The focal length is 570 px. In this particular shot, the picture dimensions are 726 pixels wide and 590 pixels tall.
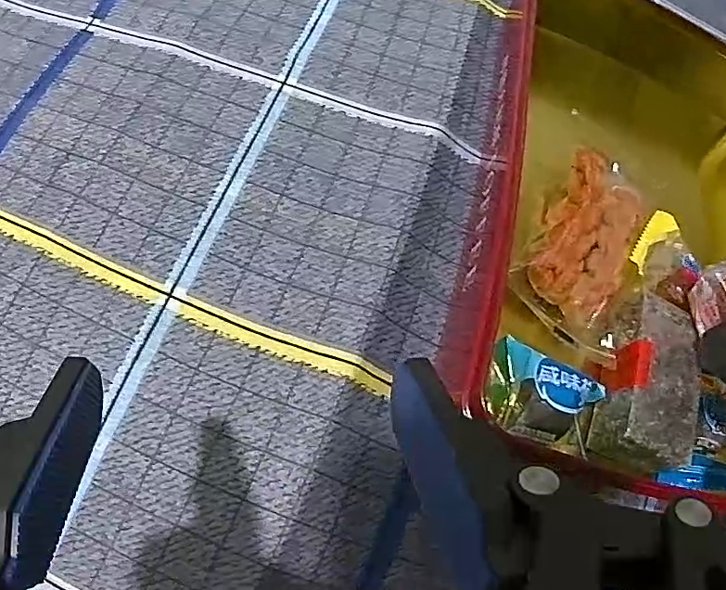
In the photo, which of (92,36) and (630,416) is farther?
(92,36)

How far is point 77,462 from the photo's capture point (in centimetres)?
9.0

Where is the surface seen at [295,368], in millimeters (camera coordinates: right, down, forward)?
(-23, 25, 194)

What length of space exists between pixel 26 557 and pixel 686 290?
0.764ft

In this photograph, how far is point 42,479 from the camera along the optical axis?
0.074 meters

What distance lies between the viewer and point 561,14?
27.1cm

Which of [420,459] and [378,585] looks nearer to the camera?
[420,459]

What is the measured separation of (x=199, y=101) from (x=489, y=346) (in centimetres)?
15.8

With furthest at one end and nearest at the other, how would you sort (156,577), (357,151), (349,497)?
(357,151) → (349,497) → (156,577)

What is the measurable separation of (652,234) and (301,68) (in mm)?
172

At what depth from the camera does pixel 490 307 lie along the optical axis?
163 mm

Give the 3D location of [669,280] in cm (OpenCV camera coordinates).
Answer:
(12.7, -0.2, 21.1)

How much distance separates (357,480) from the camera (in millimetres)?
184

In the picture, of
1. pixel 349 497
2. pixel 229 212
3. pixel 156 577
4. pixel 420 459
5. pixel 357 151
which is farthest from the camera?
pixel 357 151

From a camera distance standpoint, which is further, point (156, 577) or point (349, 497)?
point (349, 497)

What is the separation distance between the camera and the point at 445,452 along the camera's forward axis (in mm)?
93

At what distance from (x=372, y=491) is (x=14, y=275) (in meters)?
0.149

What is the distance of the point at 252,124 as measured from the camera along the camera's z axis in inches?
8.95

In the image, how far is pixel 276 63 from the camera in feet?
0.793

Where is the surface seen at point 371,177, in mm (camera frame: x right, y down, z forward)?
(4, -47, 227)

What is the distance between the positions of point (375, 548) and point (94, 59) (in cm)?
23.5

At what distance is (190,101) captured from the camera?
8.88 inches

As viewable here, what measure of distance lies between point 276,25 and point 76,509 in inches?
8.95
